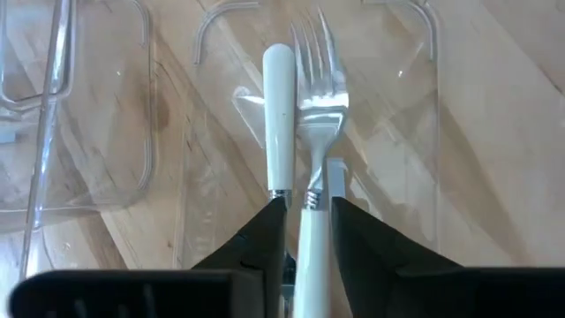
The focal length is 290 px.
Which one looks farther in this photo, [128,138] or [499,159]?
[128,138]

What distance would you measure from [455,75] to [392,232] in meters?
0.13

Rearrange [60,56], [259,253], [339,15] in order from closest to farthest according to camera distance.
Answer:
[259,253] < [339,15] < [60,56]

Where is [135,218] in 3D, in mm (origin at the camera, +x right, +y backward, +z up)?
(-94, -179, -36)

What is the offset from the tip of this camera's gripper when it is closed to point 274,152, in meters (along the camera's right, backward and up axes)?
(-0.015, -0.035, 0.024)

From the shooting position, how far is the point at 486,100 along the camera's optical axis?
161 mm

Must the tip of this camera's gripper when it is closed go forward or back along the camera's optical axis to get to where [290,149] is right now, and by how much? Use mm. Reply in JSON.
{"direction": "forward", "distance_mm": 35}

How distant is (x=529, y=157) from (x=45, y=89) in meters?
0.31

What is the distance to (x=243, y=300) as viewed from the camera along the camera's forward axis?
39mm

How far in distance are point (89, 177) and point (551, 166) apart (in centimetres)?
27.4

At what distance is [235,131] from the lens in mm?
177

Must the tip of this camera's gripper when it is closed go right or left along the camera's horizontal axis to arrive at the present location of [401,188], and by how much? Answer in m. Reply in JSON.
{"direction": "right", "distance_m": 0.056}

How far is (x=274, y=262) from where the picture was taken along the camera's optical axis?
0.226 feet

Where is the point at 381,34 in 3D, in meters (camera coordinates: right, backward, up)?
(0.059, -0.173, 0.077)

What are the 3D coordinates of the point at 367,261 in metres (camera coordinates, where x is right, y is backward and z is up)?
(0.021, -0.071, -0.025)

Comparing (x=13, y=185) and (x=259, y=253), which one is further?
(x=13, y=185)

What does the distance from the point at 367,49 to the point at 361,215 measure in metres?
0.12

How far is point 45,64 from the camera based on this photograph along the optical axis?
199 millimetres

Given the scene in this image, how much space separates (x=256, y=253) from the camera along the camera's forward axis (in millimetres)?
64

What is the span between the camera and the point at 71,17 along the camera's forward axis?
20.1 centimetres

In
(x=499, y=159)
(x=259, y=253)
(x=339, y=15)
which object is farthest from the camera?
(x=339, y=15)

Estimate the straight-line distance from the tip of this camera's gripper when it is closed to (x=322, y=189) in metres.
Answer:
0.04

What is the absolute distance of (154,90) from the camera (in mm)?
187

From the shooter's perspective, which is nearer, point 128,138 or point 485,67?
point 485,67

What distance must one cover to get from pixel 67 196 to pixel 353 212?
0.19m

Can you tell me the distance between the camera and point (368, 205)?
162 millimetres

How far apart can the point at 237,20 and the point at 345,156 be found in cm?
11.2
